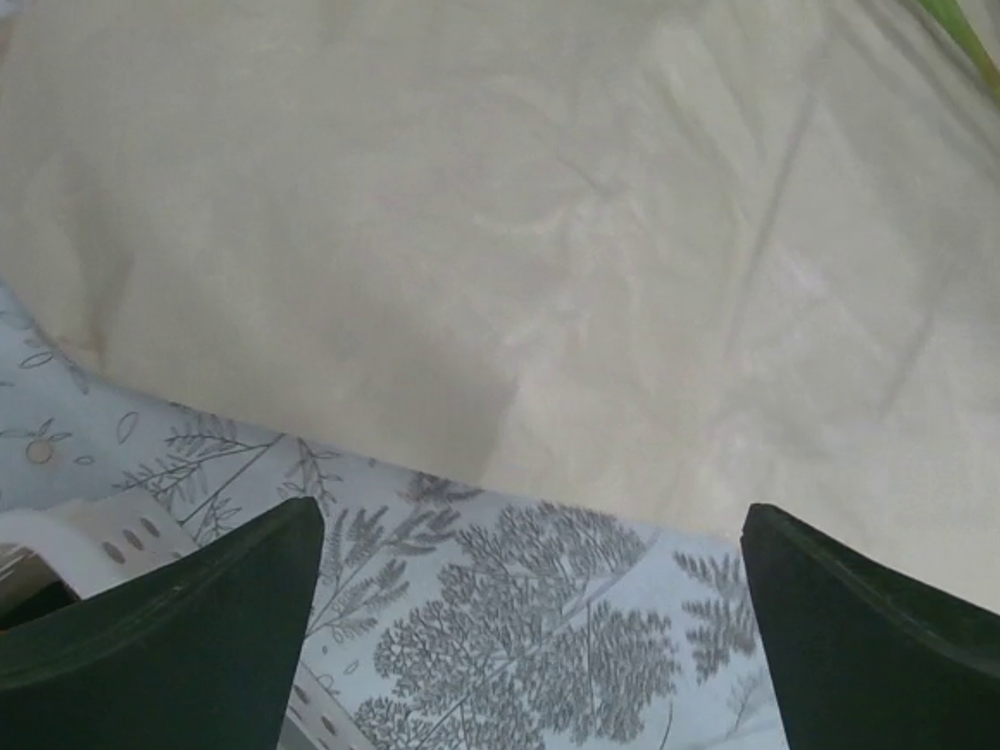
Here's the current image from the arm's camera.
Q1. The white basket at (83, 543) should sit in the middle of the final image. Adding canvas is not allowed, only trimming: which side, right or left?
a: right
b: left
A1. a

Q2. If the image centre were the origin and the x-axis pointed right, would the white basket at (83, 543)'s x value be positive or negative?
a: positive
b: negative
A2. b

